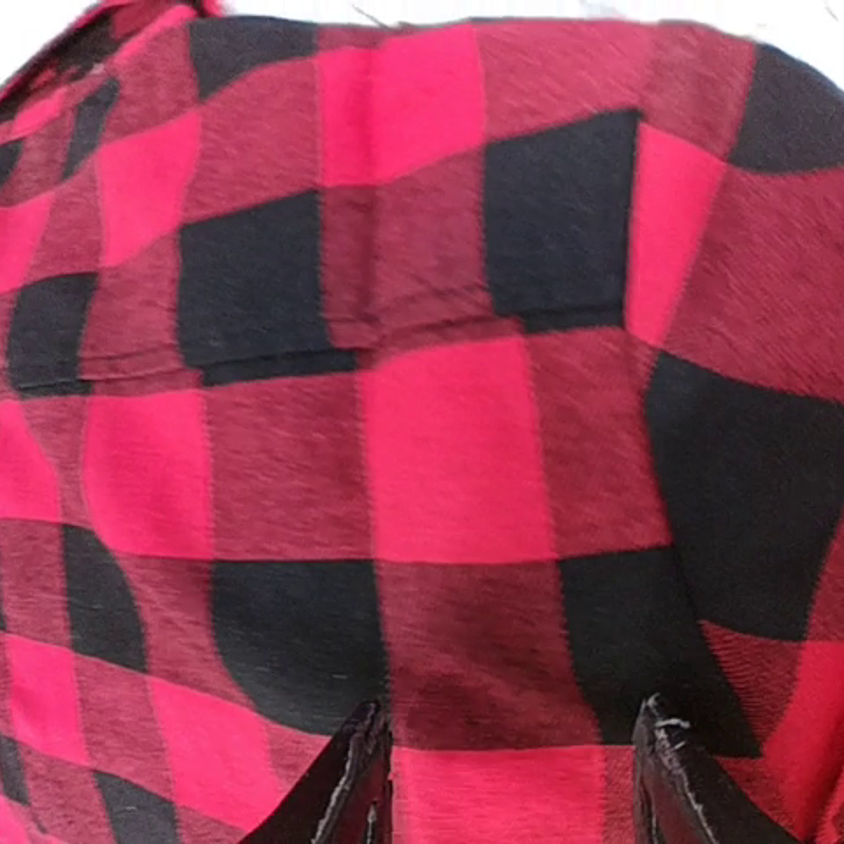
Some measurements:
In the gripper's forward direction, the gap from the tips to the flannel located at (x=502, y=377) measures 4.2 centimetres.
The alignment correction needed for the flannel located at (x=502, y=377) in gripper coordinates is 0.1 centimetres to the left and 4.7 centimetres up.
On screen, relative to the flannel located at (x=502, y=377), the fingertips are lower.
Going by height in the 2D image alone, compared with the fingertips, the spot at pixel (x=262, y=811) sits lower.
